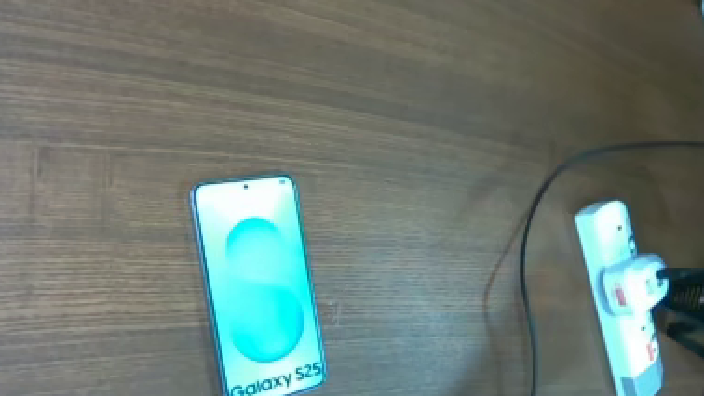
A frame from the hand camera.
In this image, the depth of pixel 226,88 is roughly 0.403 meters.
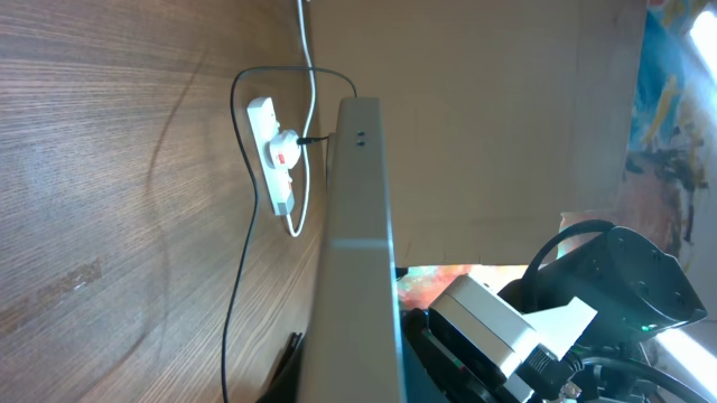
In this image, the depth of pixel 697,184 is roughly 2.369 meters.
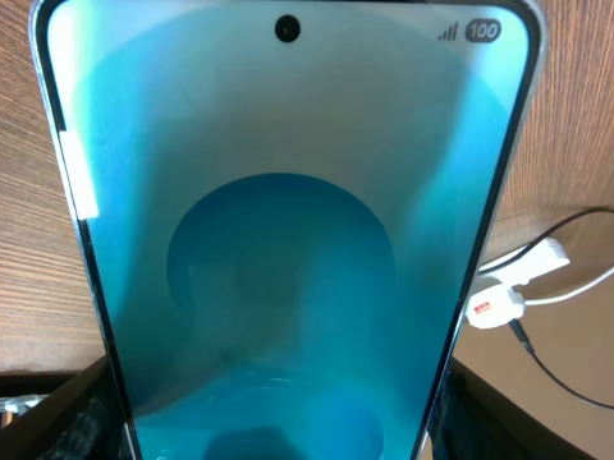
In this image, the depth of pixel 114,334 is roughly 0.073 meters.
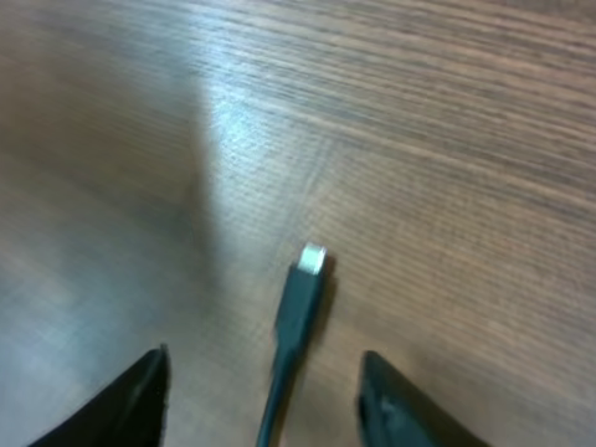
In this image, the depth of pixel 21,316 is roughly 0.151 meters.
